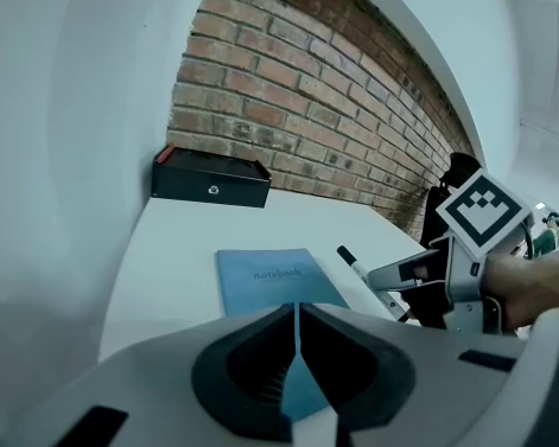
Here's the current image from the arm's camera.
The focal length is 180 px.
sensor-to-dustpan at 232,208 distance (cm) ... Can't see any dustpan.
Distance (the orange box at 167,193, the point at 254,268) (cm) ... Orange box not visible.
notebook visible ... Yes.
